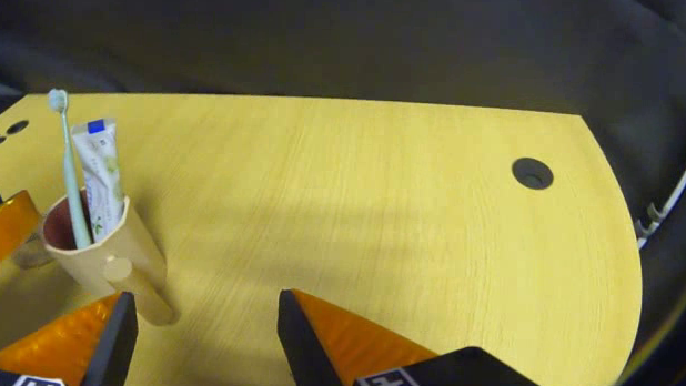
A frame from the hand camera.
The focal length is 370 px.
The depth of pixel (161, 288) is 10 inches.
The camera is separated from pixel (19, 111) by 20 inches.
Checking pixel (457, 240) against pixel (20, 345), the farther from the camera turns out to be pixel (457, 240).
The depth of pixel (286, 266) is 11 inches.
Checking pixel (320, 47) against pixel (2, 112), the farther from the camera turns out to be pixel (2, 112).
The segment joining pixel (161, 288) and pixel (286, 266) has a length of 4 inches.
